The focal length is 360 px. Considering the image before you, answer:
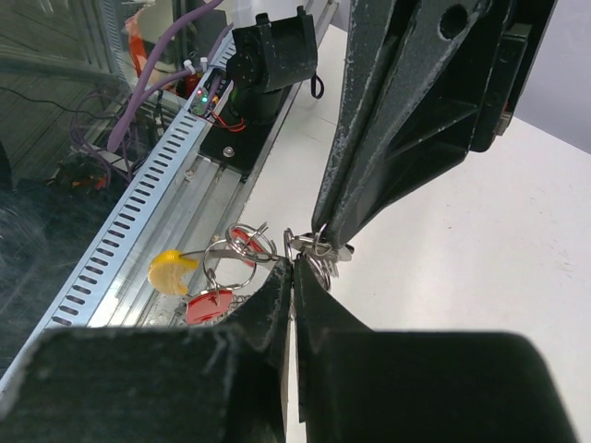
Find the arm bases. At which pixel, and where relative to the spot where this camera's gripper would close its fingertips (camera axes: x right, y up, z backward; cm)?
(263, 83), offset (-3.4, 16.6, -22.9)

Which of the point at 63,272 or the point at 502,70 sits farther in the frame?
the point at 63,272

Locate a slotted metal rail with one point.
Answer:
[138,221]

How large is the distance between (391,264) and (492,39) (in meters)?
0.35

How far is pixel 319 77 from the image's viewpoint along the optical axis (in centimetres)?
53.9

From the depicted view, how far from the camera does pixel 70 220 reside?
1.220 ft

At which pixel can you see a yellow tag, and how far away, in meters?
(172, 272), 0.167 meters

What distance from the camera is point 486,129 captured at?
0.15m

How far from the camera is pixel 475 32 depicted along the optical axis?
12.5 cm

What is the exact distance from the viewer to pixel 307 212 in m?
0.45

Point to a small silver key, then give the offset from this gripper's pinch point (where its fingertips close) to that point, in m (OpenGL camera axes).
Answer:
[326,247], offset (0.013, 0.008, 0.006)

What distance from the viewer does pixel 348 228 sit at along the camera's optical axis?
0.433 ft

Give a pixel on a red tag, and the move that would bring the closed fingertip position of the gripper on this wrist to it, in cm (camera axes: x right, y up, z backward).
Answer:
(209, 305), offset (-4.0, -2.1, -2.1)

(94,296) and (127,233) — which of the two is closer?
(94,296)

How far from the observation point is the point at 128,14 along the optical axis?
82.0 cm

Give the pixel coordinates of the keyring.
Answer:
[238,251]

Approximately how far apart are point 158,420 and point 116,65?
108.8 centimetres

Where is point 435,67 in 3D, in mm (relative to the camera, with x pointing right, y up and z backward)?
(43, 49, -111)

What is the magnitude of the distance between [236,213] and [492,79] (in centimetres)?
32.7

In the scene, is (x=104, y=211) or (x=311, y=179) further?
(x=311, y=179)

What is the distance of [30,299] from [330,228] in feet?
1.12

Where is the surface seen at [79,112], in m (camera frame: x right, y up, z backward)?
(-0.517, 0.267, -0.847)

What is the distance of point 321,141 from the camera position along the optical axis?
503mm
